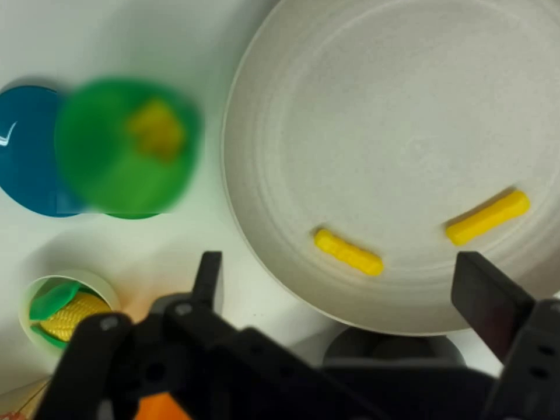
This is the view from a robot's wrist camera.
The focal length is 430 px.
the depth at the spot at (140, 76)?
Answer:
Measured from the camera, the spot at (140, 76) is 0.284 m away.
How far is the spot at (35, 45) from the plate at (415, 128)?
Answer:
The distance of the spot at (35, 45) from the plate at (415, 128) is about 0.258 m.
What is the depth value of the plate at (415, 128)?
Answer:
Looking through the camera, the plate at (415, 128) is about 0.281 m away.
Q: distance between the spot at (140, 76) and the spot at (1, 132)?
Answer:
A string stretched from the spot at (140, 76) to the spot at (1, 132) would measure 0.112 m.
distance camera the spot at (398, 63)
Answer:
The z-distance from the camera to the spot at (398, 63) is 0.267 m.
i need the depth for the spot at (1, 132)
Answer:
From the lens, the spot at (1, 132) is about 0.297 m away.
